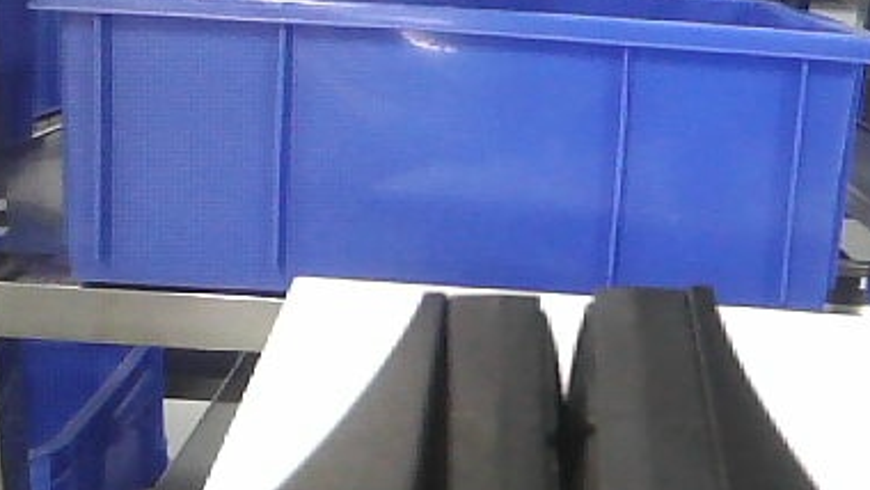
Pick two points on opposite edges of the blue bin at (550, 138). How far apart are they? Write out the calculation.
Real size ≈ 43.6 cm
Endpoints: (66, 124), (853, 147)
Size in pixels = √((853 − 66)² + (147 − 124)²) = 787 px
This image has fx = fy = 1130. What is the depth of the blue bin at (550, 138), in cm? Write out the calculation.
Depth = focal length × real size / size in pixels = 1130 × 43.6 / 787 = 62.6 cm
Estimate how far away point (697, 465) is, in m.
0.085
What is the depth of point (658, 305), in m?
0.107
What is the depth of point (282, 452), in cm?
41.6
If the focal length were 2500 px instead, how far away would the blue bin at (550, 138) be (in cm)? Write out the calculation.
Depth = focal length × real size / size in pixels = 2500 × 43.6 / 787 = 138.5 cm
